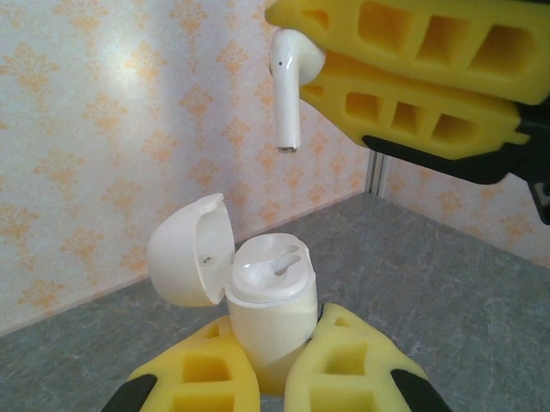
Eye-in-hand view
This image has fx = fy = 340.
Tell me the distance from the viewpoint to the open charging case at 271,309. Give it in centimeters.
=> 6.7 cm
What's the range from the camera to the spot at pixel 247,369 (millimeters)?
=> 63 mm
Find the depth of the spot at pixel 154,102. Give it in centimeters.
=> 50.9 cm
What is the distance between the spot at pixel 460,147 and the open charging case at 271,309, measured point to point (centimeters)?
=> 6.5 cm
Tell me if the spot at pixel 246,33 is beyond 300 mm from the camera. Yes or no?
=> Yes
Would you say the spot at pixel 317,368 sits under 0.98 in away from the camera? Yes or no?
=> No
